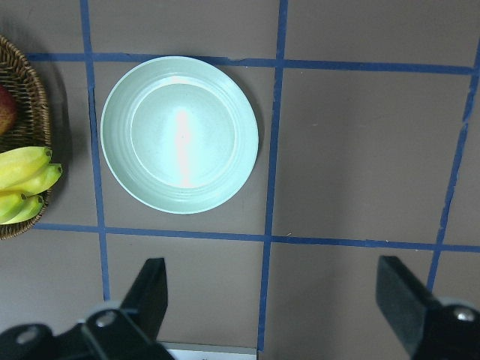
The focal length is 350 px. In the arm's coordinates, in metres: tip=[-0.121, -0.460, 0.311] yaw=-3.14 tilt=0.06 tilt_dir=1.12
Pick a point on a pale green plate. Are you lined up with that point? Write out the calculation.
Pale green plate: pixel (178, 131)
Going straight down, the gripper lands at: (265, 147)
Gap right in the image ≈ -0.112 m
Gap up in the image ≈ 0.023 m
Image right, in the arm's axes = (cos(yaw), sin(yaw)) = (cos(-3.14), sin(-3.14)) = (-1.000, -0.002)
Image up, in the arm's axes = (-sin(yaw), cos(yaw)) = (0.002, -1.000)
Move = gap right × image right + gap up × image up = -0.112 × (-1.000, -0.002) + 0.023 × (0.002, -1.000) = (0.112, -0.023) m
New position = tip + move = (-0.121, -0.460) + (0.112, -0.023) = (-0.009, -0.483) m
Distance to move = √(0.112² + (-0.023)²) = 0.114 m
Lined up (within 0.02 m)? 0.114 ≥ 0.02, so no
